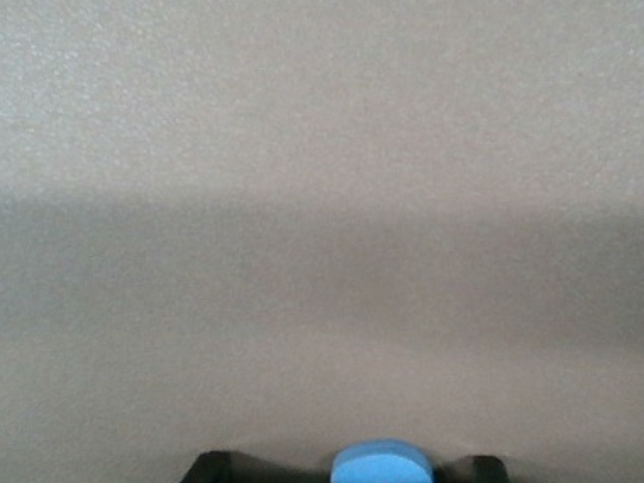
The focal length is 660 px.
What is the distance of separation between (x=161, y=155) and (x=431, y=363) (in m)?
0.075

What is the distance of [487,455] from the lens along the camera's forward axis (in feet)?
0.483

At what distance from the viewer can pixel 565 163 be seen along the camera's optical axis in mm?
138

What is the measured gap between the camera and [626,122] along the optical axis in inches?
5.34

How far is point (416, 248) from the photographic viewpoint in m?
0.144

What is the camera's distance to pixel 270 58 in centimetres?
14.3

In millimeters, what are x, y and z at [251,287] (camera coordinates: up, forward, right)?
(-10, 149, -15)

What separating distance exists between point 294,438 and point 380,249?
1.90 inches

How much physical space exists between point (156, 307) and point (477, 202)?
0.247 ft

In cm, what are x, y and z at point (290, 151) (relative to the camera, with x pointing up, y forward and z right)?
(1.9, 14.5, -0.6)

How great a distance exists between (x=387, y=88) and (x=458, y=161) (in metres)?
0.022

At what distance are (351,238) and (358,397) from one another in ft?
0.120

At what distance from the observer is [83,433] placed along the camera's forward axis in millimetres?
158

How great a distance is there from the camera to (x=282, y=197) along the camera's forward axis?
0.146 meters

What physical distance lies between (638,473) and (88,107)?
14.9 cm

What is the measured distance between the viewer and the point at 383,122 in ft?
0.466

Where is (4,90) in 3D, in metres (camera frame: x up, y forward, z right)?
(0.033, 0.151, -0.068)

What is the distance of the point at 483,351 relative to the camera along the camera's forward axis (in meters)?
0.145
